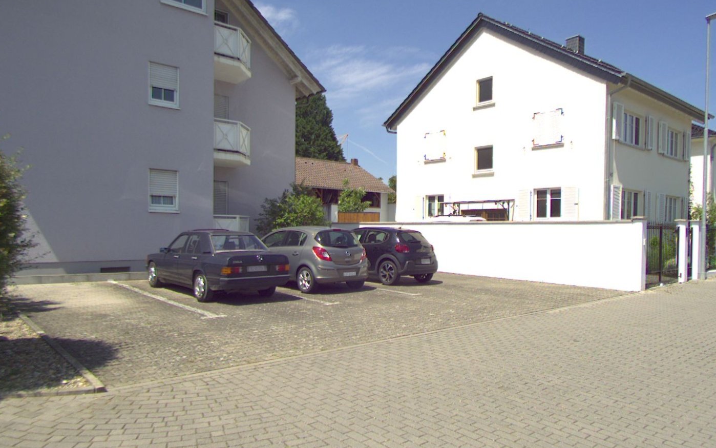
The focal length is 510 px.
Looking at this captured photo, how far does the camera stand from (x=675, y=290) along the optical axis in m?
12.6

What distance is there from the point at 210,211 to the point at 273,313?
381 inches

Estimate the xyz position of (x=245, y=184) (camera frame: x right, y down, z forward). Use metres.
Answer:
(-4.02, -1.34, 18.22)

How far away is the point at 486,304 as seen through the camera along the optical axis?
9.97m

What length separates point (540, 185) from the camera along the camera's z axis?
1994cm

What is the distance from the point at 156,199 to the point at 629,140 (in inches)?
656

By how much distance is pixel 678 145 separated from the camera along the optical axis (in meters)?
23.2

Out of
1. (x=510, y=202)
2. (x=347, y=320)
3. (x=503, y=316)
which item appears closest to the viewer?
(x=347, y=320)

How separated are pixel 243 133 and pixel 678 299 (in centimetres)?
1283

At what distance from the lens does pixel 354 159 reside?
41847mm

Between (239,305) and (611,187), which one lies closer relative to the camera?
(239,305)

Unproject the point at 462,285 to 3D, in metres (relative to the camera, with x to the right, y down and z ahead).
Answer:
(2.73, 1.56, 13.32)

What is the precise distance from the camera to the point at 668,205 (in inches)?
847

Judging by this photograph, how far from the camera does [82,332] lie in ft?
22.6

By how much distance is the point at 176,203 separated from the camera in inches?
578

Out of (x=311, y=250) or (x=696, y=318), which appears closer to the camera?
(x=696, y=318)

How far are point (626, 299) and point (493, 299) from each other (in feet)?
9.94

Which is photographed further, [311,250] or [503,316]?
[311,250]

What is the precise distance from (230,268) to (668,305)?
345 inches

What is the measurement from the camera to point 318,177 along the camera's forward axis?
35.6 m

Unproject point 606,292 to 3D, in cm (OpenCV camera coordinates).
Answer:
(593, 159, 1209)

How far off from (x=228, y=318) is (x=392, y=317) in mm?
2670

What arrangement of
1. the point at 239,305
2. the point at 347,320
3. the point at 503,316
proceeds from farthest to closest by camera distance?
the point at 239,305
the point at 503,316
the point at 347,320
